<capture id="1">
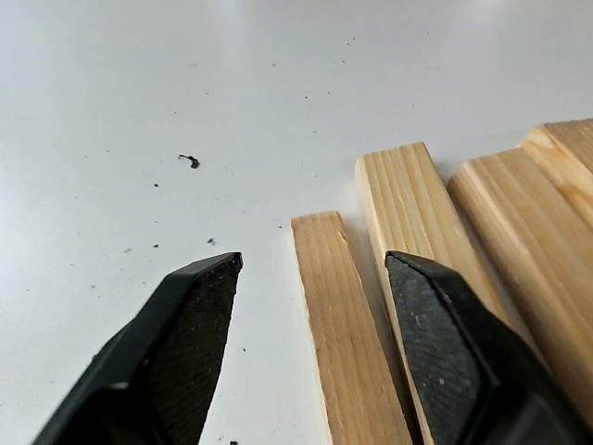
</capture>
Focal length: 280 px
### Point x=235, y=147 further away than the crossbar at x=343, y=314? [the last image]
yes

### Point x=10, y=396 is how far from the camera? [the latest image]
0.095 m

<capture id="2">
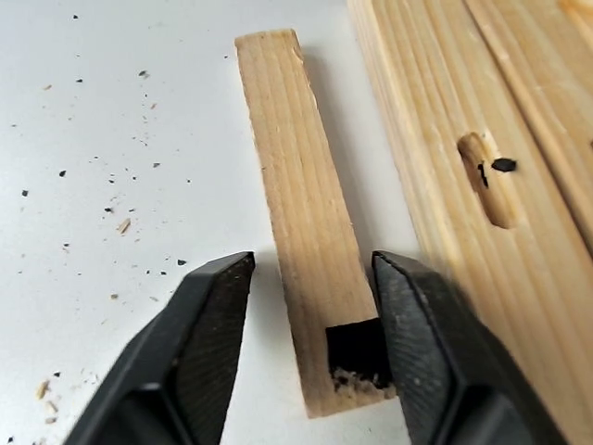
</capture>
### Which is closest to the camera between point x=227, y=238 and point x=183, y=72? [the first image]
point x=227, y=238

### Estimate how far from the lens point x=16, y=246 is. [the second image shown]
0.106 m

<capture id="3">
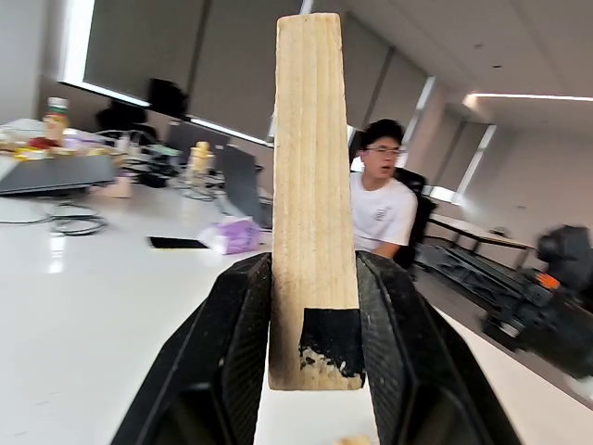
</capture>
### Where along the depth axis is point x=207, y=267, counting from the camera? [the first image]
0.080 m

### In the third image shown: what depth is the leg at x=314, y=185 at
0.103 m

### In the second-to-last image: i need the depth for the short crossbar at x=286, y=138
0.111 m

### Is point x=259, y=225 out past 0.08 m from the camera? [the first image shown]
yes

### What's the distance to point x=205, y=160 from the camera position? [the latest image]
1.172 m

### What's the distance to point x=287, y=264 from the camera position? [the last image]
0.093 m

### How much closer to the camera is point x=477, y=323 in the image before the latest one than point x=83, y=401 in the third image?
0.198 m

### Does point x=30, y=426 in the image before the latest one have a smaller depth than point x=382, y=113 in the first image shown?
yes

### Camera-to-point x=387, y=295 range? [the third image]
0.066 m

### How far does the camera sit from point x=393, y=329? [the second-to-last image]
0.082 m

